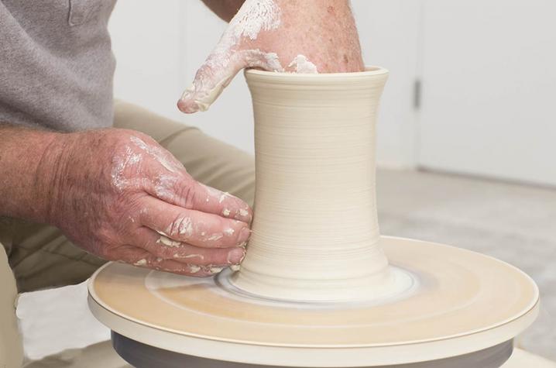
The clay vase — how long is it? Round it.
I make the clay vase about 18cm.
Please report the distance between the lens and the clay vase. Round it.
Somewhere near 105cm.
